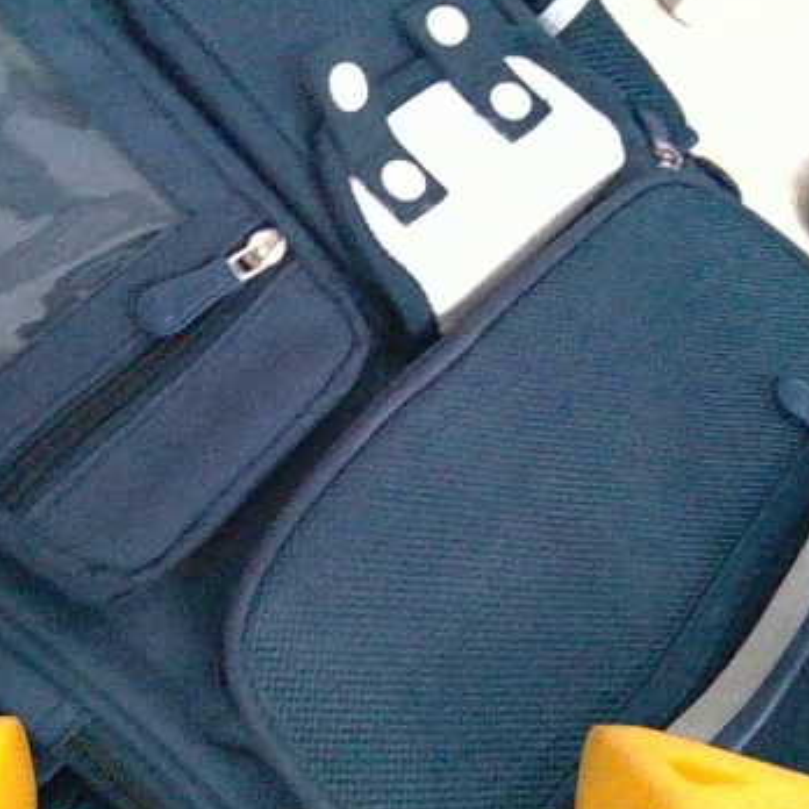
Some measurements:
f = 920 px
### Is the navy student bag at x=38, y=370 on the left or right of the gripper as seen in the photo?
left

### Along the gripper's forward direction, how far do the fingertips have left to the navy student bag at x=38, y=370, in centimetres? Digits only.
13.7

